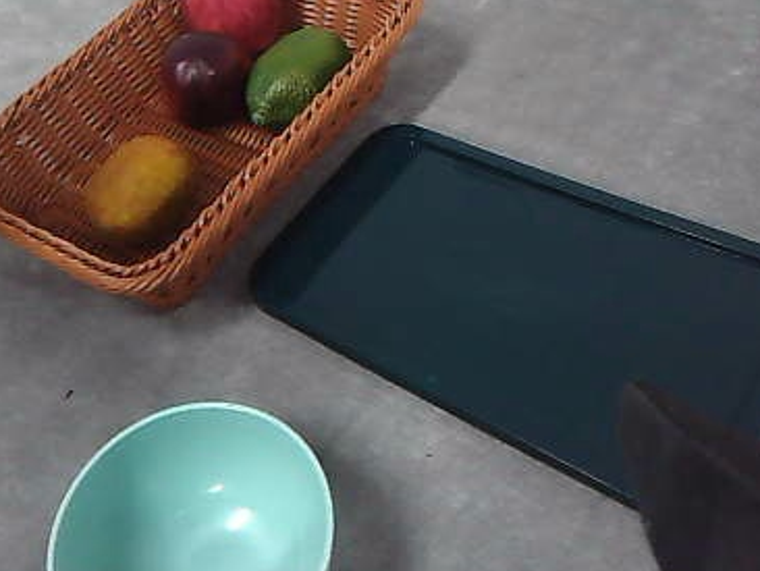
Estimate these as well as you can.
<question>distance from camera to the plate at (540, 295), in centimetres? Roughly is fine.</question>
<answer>roughly 49 centimetres</answer>
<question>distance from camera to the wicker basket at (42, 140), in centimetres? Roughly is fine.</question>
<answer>roughly 61 centimetres</answer>
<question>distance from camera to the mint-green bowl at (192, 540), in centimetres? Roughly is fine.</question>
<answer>roughly 43 centimetres</answer>
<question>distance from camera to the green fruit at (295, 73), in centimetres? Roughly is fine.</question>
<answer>roughly 57 centimetres</answer>
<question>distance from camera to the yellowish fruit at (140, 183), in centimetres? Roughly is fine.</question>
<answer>roughly 53 centimetres</answer>
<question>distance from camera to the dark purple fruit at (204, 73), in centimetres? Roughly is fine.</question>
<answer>roughly 59 centimetres</answer>
